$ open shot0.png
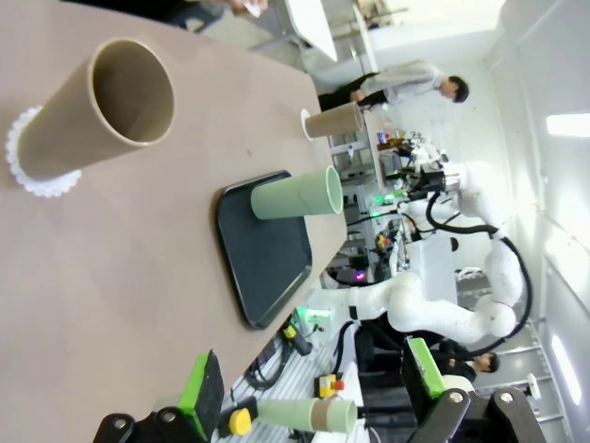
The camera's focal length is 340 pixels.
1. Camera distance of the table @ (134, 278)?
378mm
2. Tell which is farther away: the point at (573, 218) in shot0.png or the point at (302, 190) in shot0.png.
the point at (573, 218) in shot0.png
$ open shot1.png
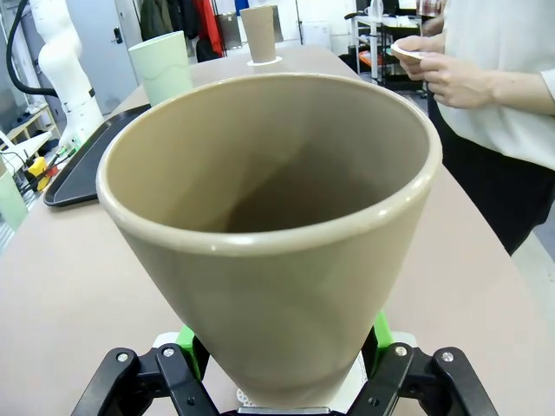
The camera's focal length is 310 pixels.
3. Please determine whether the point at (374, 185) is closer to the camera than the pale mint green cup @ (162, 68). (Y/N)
Y
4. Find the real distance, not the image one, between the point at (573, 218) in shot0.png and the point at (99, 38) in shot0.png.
3895mm
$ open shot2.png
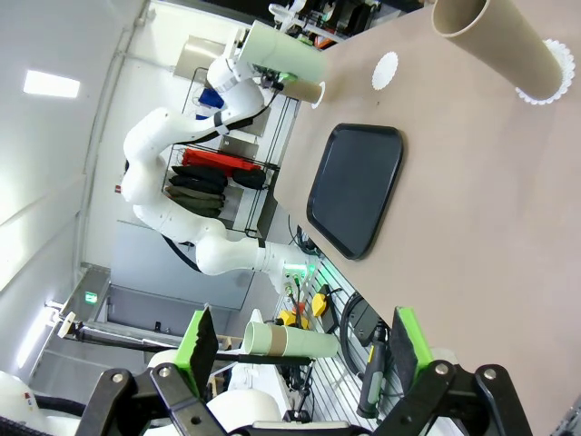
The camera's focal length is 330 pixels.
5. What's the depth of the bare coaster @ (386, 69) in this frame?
650mm
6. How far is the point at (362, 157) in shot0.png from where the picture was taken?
3552mm
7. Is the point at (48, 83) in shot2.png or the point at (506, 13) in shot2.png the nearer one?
the point at (506, 13) in shot2.png
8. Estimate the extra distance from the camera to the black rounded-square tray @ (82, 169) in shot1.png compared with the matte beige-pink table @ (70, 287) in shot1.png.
193mm
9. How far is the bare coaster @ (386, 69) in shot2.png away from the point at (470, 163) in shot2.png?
366mm
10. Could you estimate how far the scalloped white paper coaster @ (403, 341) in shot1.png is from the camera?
101mm
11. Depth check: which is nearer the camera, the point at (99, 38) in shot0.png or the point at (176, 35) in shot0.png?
the point at (99, 38) in shot0.png
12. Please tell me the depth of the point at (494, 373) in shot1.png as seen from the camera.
149mm
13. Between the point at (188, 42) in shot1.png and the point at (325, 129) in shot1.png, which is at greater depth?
the point at (188, 42) in shot1.png
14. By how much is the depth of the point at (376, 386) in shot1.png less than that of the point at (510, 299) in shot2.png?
222mm
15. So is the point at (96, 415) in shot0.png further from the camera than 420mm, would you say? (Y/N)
N
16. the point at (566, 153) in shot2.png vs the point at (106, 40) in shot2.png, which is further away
the point at (106, 40) in shot2.png
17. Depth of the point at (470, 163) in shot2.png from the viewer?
396mm
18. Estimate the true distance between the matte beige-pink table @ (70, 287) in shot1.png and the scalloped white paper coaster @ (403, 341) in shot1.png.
299mm
